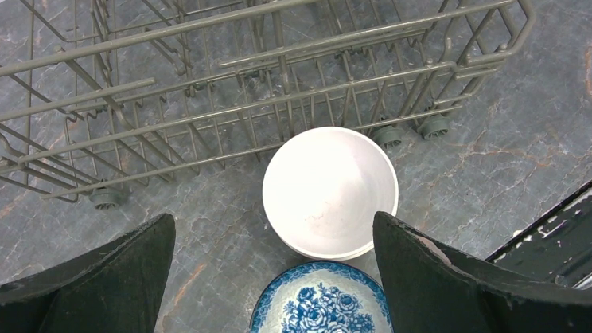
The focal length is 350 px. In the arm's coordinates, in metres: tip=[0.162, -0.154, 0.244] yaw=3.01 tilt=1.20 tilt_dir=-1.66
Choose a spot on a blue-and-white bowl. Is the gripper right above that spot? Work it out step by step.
Blue-and-white bowl: pixel (321, 320)
Going straight down, the gripper lands at: (295, 252)
Gap right in the image ≈ 0.018 m
Gap up in the image ≈ -0.055 m
Image right, in the arm's axes = (cos(yaw), sin(yaw)) = (cos(3.01), sin(3.01)) = (-0.991, 0.131)
Image up, in the arm's axes = (-sin(yaw), cos(yaw)) = (-0.131, -0.991)
Move = gap right * image right + gap up * image up = 0.018 * (-0.991, 0.131) + (-0.055) * (-0.131, -0.991) = (-0.011, 0.057) m
Goal = tip + move = (0.162, -0.154) + (-0.011, 0.057) = (0.151, -0.097) m
Distance to move = sqrt((-0.011)^2 + 0.057^2) = 0.058 m
Lined up (within 0.02 m)? 0.058 >= 0.02, so no
